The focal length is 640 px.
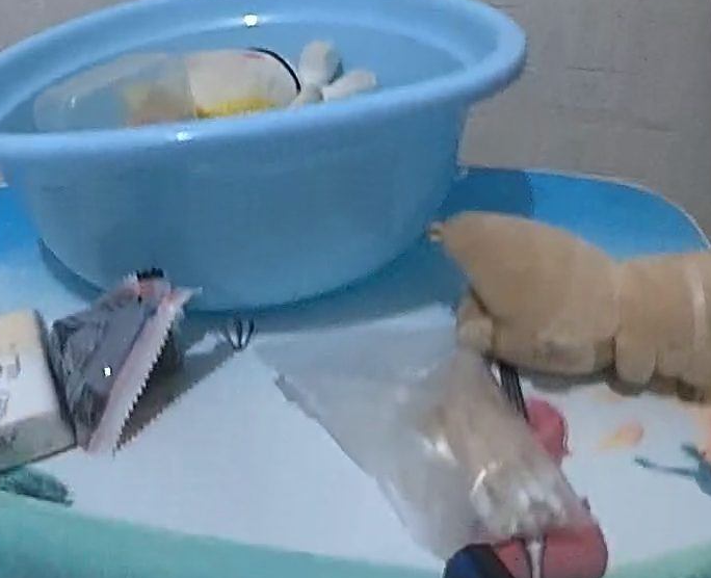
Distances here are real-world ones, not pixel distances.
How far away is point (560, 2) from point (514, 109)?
0.158m

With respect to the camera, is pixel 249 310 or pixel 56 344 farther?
pixel 249 310

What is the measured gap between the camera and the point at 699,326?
0.609 feet

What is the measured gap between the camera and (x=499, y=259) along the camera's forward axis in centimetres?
20.0

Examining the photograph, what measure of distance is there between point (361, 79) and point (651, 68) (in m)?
0.597

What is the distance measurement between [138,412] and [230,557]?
0.068 meters

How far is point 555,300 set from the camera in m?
0.195

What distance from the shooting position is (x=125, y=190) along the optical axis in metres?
0.183

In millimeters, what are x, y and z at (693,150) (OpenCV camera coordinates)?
(492, -206, 809)

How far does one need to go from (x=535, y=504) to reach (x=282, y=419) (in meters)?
0.089

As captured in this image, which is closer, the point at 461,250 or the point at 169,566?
the point at 169,566

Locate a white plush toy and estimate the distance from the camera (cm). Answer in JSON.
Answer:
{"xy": [246, 81], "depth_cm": 28.3}

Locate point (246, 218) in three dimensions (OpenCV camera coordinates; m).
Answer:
(-0.034, -0.022, 0.198)

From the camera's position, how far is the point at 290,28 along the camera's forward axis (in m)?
0.353

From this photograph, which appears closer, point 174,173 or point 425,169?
point 174,173

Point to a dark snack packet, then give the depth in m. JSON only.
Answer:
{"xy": [112, 366], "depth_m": 0.193}

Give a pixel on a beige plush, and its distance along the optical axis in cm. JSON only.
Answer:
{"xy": [609, 314], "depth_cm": 19.4}

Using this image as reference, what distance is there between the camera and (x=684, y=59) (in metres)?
0.730

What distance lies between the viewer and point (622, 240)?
0.295 meters

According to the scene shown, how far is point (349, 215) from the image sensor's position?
0.216 m

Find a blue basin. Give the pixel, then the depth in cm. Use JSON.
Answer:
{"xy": [236, 189], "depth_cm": 18.7}
